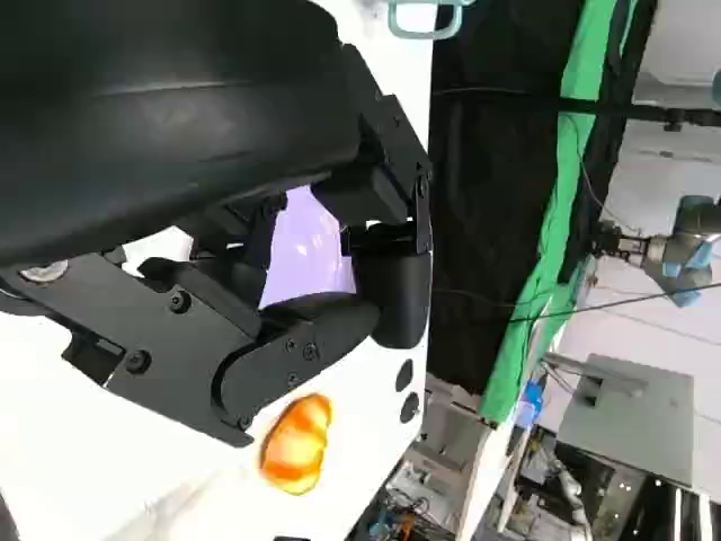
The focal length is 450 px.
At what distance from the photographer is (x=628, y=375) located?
1.42m

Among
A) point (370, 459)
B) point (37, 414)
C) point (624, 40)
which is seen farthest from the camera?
point (624, 40)

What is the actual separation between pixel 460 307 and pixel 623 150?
1227 millimetres

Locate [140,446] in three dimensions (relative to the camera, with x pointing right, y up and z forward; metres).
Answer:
(-0.161, -0.125, 0.314)

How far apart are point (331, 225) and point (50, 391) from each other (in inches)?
10.36

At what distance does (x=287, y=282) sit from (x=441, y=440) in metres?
2.93

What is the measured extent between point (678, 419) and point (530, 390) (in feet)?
1.32

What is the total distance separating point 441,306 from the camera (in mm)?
1067

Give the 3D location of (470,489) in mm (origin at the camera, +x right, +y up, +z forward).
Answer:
(281, -590, 1191)

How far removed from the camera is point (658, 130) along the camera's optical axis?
168.7cm

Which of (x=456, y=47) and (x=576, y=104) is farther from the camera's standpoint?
(x=456, y=47)

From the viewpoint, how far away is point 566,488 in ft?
7.07

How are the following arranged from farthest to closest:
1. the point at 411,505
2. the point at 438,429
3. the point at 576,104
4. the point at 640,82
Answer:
1. the point at 438,429
2. the point at 411,505
3. the point at 640,82
4. the point at 576,104

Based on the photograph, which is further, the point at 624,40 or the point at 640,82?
the point at 640,82

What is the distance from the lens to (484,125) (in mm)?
895

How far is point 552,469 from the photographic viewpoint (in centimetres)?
225.7

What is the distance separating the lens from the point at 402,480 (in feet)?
8.75

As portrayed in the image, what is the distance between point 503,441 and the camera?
1324mm

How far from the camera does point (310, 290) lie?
43.3cm

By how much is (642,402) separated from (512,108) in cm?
102.2

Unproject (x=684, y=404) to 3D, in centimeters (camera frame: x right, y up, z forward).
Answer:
(94.3, -39.3, 130.1)

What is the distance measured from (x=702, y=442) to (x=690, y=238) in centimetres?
127.3
